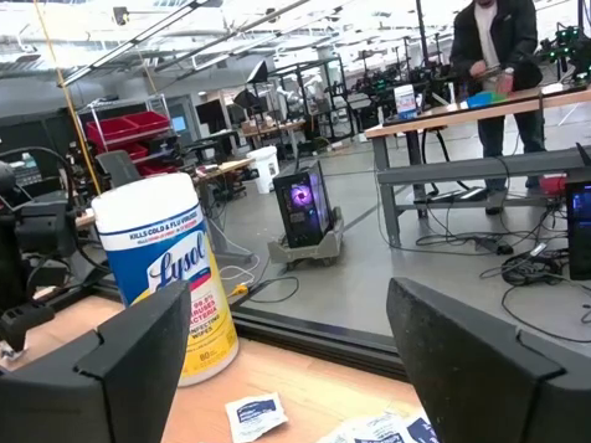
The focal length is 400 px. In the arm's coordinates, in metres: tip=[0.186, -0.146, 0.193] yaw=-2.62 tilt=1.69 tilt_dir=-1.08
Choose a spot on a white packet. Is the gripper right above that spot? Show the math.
White packet: at (256, 415)
Where the gripper would land: below the image
Offset right in the image ≈ -0.058 m
Offset up in the image ≈ 0.214 m
Image right, in the arm's axes = (cos(yaw), sin(yaw)) = (cos(-2.62), sin(-2.62)) = (-0.867, -0.498)
Image up, in the arm's axes = (-sin(yaw), cos(yaw)) = (0.498, -0.867)
Move = offset right × image right + offset up × image up = -0.058 × (-0.867, -0.498) + 0.214 × (0.498, -0.867) = (0.157, -0.157) m
Target = tip + move = (0.186, -0.146) + (0.157, -0.157) = (0.343, -0.303) m
Length of the move = √(0.157² + (-0.157)²) = 0.222 m
Lined up (within 0.02 m)? 0.222 ≥ 0.02, so no
